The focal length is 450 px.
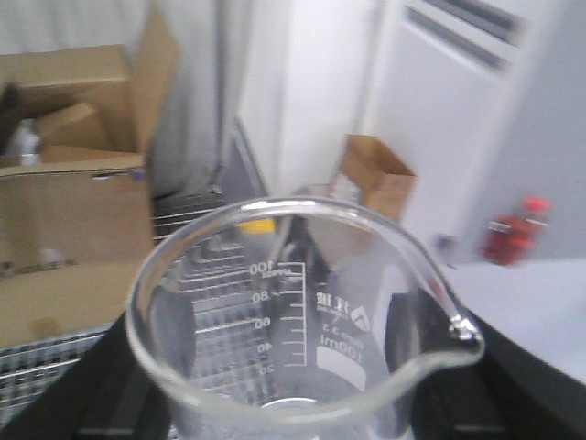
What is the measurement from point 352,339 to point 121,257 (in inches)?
32.22

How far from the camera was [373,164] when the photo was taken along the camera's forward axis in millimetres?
1113

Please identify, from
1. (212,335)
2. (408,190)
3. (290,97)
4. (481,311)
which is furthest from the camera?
(290,97)

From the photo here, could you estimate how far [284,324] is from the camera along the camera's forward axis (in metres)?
0.12

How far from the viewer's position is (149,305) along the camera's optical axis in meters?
0.09

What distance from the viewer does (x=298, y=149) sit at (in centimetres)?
157.7

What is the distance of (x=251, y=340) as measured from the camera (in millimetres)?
181

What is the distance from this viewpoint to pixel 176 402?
0.256 ft

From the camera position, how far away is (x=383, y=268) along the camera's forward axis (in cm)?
10.7

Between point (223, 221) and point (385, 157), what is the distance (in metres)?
1.22

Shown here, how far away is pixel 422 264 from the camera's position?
102mm

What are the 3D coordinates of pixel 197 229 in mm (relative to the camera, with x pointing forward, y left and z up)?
(107, 22, -6)

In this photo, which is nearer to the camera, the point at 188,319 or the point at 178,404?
the point at 178,404

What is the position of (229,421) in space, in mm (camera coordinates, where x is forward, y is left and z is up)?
(73, 10, -35)

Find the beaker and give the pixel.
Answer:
[302, 321]

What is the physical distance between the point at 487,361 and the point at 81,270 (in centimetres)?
88.9

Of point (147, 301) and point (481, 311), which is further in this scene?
point (481, 311)

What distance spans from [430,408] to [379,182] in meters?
1.10
